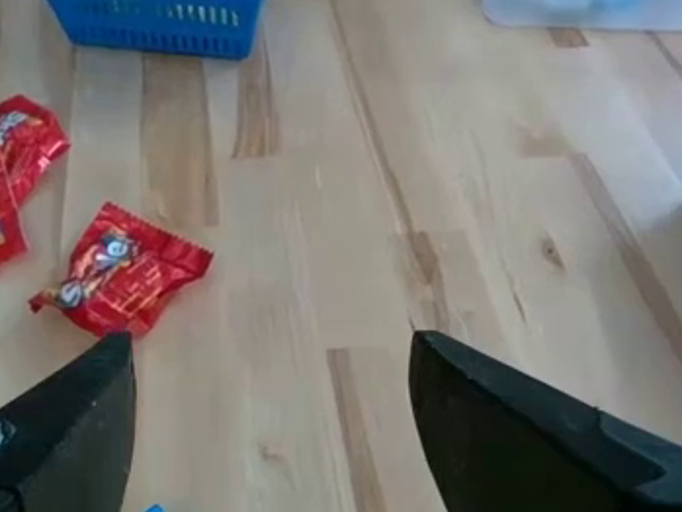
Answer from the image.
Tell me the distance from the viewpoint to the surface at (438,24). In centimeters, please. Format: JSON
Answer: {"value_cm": 46.7}
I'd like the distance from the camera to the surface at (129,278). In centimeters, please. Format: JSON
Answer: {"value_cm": 29.9}
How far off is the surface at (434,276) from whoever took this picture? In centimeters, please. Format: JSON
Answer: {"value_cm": 34.0}
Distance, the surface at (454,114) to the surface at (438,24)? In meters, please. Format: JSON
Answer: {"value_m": 0.093}
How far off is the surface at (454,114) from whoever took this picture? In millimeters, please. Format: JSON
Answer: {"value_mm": 413}
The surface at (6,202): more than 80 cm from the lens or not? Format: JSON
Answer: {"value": false}
